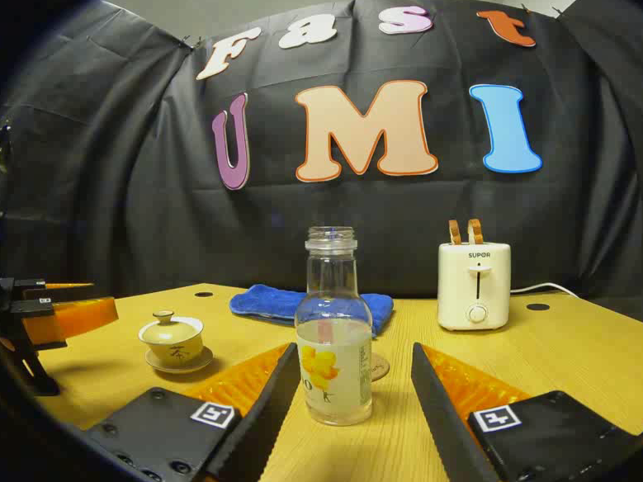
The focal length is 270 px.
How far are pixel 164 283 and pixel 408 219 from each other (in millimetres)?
1028

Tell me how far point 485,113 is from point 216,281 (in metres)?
1.01

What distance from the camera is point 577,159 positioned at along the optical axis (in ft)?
1.28

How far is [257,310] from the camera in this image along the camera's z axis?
496mm

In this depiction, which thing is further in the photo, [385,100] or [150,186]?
[150,186]

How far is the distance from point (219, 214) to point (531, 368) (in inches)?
35.80

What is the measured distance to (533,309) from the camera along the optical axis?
38.8 centimetres

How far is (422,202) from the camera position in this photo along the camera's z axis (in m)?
0.59

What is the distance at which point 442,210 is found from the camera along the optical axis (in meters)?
0.57

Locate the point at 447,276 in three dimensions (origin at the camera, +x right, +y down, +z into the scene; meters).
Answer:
(0.200, 0.066, 0.383)

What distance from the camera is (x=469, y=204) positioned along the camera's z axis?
1.774ft

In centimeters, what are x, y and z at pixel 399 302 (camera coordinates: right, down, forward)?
(18.7, 17.4, 61.1)

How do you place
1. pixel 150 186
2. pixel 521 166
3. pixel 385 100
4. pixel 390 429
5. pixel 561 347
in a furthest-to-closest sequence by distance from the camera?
pixel 150 186, pixel 385 100, pixel 521 166, pixel 561 347, pixel 390 429

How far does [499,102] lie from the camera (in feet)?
1.56

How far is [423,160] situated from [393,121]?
0.14 m

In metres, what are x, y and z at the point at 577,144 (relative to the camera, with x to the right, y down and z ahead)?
(0.641, -0.284, 0.384)

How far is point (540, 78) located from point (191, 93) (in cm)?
133.9

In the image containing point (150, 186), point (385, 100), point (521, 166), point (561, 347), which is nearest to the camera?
point (561, 347)

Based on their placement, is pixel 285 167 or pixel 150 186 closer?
pixel 285 167

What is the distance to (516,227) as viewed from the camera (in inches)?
19.43

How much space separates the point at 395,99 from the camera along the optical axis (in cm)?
58.5

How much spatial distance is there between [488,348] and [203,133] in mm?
1105

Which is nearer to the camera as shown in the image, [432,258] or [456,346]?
[456,346]
